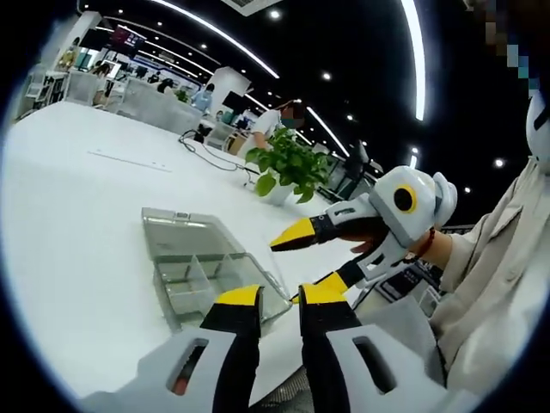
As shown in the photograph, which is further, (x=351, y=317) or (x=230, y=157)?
(x=230, y=157)

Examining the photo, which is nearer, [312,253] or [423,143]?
[312,253]

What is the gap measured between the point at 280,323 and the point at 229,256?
135 millimetres

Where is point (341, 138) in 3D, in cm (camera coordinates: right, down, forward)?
(196.8, -214.4, 520.9)

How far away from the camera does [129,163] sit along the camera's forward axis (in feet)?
1.174

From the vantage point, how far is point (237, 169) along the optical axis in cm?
97.5

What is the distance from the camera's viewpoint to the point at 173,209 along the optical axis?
33.9cm

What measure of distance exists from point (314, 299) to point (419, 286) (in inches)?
108.71

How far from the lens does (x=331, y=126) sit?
197.08 inches

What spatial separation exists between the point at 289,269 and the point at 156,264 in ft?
0.986

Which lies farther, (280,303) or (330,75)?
(330,75)

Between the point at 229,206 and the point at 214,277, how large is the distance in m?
0.290

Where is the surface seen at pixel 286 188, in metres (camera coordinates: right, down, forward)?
(0.031, -0.073, 0.766)

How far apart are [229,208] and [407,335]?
51.1 centimetres

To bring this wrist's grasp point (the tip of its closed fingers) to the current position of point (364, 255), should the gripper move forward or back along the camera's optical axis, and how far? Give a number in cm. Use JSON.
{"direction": "forward", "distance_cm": 4.8}

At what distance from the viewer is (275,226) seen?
584 millimetres

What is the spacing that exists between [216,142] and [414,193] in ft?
10.483

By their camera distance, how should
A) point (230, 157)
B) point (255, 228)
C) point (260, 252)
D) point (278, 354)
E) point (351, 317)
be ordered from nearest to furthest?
point (351, 317), point (278, 354), point (260, 252), point (255, 228), point (230, 157)

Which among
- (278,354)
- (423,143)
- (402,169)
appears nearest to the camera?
(402,169)

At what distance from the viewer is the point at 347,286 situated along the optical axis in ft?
0.467

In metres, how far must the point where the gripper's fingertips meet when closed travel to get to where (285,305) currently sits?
0.140

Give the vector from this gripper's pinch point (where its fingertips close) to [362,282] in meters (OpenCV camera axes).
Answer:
(0.075, 0.014, 0.033)

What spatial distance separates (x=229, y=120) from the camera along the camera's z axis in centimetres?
359.5

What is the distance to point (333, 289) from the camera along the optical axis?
0.461 ft

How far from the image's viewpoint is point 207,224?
0.325 metres

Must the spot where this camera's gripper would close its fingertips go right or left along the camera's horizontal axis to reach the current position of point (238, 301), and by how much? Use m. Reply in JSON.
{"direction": "left", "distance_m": 0.026}

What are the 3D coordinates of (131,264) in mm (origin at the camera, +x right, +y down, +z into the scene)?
(-199, 79, 173)
